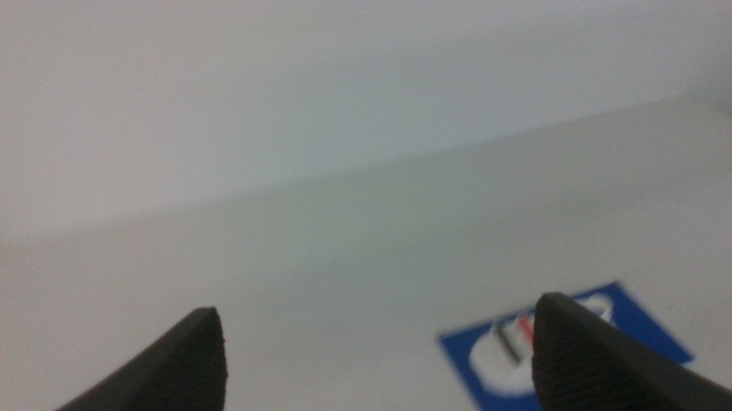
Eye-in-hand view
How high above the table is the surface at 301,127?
It's 8.1 centimeters up.

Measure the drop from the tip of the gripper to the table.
I'd estimate 29.4 centimeters.

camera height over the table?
The camera is at 39.0 centimeters.

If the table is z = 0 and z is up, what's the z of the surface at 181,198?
Its height is 1.6 centimeters.

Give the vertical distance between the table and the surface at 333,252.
It's 0.0 centimeters up.

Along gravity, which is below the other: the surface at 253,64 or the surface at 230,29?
It's the surface at 253,64.

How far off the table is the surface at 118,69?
Its height is 19.0 centimeters.

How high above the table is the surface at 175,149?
It's 8.5 centimeters up.

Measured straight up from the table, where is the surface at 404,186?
Its height is 0.0 centimeters.

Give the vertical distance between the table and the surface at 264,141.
Its height is 7.2 centimeters.

